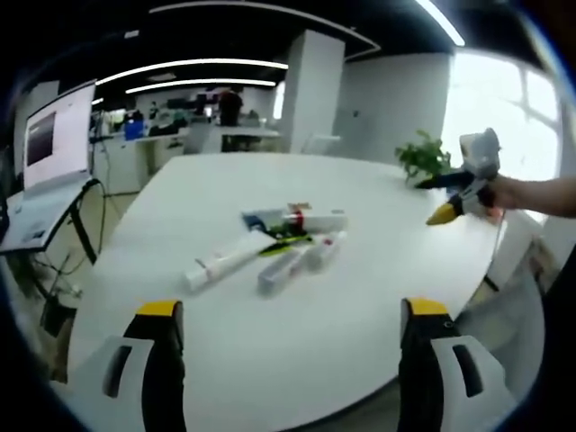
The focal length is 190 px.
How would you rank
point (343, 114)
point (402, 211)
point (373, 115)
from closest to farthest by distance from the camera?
point (402, 211) < point (373, 115) < point (343, 114)

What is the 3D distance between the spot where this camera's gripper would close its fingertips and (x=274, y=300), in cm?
15.7

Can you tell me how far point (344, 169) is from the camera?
101.8cm

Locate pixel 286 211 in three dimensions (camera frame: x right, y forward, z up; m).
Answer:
(-0.016, 0.505, 0.011)

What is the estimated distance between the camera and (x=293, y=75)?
2.470 metres

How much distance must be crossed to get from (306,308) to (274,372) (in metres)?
0.109

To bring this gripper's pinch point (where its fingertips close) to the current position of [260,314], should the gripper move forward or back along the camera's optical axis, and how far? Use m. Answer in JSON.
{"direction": "forward", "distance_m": 0.112}

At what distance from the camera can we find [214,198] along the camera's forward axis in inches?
20.51

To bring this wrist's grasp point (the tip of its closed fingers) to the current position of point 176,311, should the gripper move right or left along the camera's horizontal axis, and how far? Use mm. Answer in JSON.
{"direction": "left", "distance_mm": 62}

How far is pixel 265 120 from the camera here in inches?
192.53

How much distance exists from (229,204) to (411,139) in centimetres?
278.2

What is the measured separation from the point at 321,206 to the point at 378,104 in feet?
10.134

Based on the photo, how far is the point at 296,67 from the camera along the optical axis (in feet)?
7.732

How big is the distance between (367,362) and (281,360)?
11.1 centimetres

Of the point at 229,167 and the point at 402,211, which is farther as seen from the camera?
the point at 229,167

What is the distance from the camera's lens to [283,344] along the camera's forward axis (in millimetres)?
200

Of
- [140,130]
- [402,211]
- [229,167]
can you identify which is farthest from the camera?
[140,130]

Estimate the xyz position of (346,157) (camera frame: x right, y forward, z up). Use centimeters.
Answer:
(106.0, 358.1, 115.2)

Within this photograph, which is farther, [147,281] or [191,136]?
[191,136]

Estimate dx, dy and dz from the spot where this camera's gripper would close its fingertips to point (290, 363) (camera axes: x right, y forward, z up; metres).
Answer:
(0.000, 0.053, -0.124)

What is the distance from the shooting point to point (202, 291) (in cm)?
25.2

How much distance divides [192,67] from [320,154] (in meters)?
5.394

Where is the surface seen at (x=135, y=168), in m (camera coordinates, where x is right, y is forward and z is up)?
(-2.037, 1.808, 0.601)

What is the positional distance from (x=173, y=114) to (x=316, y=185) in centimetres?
568.8

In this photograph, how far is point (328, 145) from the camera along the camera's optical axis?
1.379 metres

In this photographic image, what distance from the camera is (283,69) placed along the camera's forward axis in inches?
180.06

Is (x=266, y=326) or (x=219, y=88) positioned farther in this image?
(x=219, y=88)
